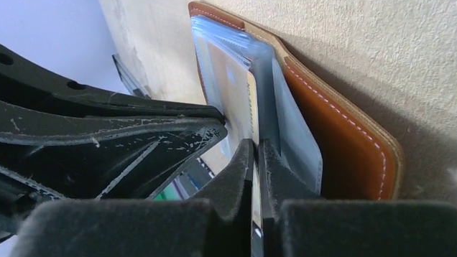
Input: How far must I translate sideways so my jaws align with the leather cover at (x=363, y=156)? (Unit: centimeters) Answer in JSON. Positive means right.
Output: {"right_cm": 3.6}
